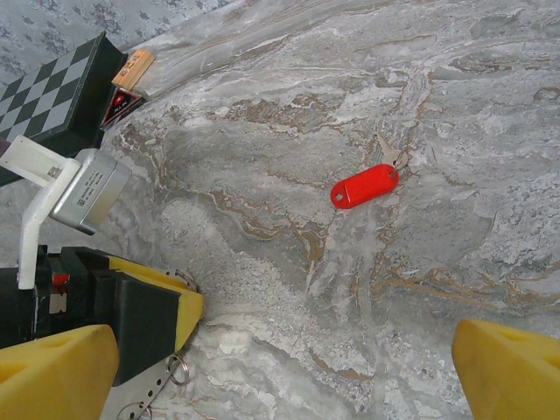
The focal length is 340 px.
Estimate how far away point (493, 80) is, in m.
0.24
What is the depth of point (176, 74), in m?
0.42
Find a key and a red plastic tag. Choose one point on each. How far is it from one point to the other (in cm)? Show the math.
Key: pixel (394, 157), depth ≈ 24.1 cm
Red plastic tag: pixel (378, 179), depth ≈ 23.3 cm
Offset in the image plane ≈ 2.2 cm
Depth offset = 24.1 − 23.3 = 0.8 cm
Total distance = √(offset in the image plane² + depth offset²) = √(2.2² + 0.8²) = 2.3 cm
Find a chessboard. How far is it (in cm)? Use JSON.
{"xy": [55, 105], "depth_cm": 43.4}
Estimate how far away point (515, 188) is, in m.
0.20
